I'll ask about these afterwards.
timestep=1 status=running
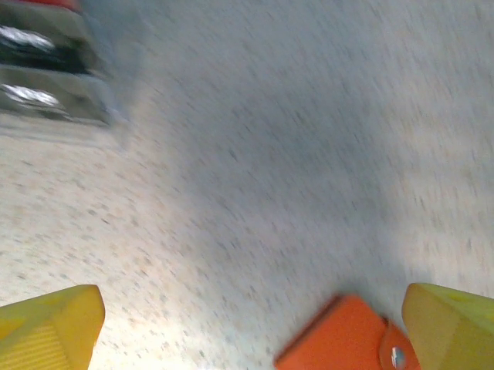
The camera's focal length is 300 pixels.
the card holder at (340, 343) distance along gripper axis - 6.7 cm
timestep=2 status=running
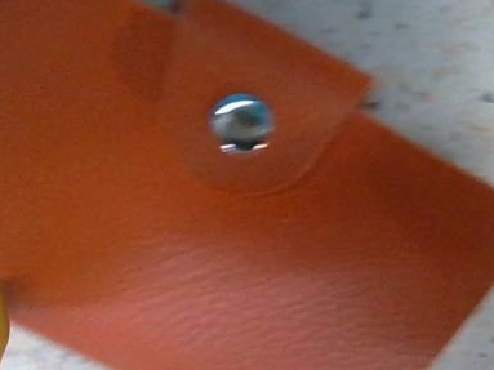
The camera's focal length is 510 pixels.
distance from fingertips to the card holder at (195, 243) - 1.7 cm
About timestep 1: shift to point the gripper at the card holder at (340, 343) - Right: 6.0 cm / down: 11.0 cm
